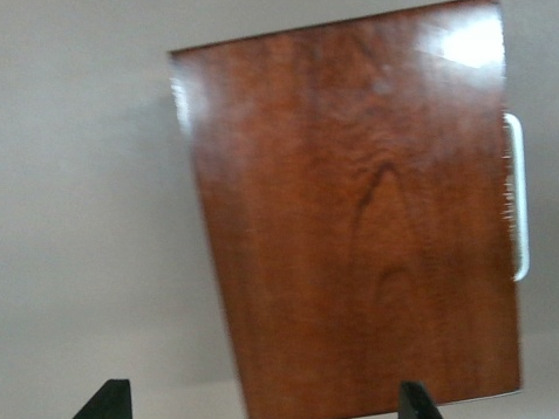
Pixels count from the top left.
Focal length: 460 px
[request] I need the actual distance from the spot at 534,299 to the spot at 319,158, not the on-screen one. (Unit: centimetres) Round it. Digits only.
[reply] 42
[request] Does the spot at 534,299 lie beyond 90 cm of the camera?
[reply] nope
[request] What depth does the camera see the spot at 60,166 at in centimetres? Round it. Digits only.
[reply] 60
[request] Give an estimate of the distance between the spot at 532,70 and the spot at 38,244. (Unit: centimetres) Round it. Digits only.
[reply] 68
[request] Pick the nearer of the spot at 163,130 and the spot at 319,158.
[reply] spot at 319,158
